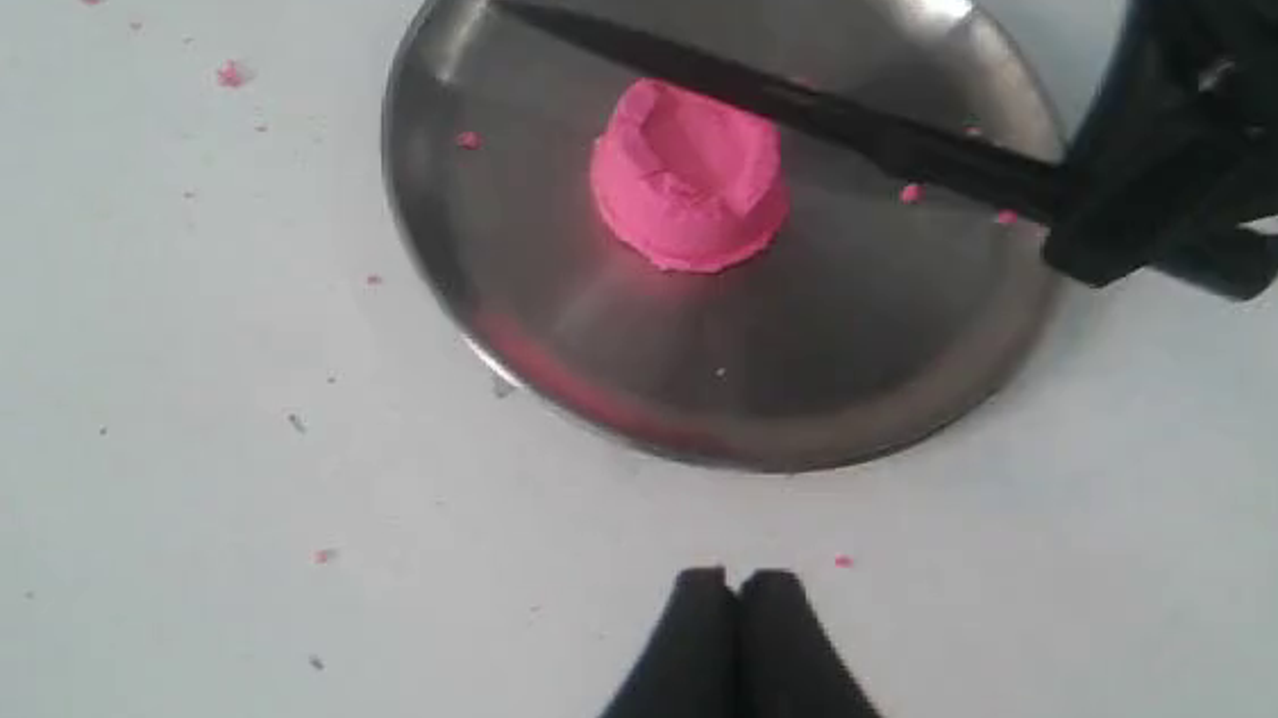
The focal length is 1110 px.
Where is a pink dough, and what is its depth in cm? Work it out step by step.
Location: (688, 187)
Edge pixels: (596, 151), (784, 219)
Apparent span = √((784 - 596)² + (219 - 151)²) = 200 px
Actual span ≈ 7.1 cm
Distance = focal length × actual span / apparent span = 1110 × 7.1 / 200 = 39.4 cm
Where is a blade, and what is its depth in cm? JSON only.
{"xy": [915, 153], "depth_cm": 31.7}
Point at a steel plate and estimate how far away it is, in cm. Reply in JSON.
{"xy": [886, 314], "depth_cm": 40.1}
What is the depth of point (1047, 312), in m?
0.409
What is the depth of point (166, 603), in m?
0.320
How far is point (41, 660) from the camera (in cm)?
30.8
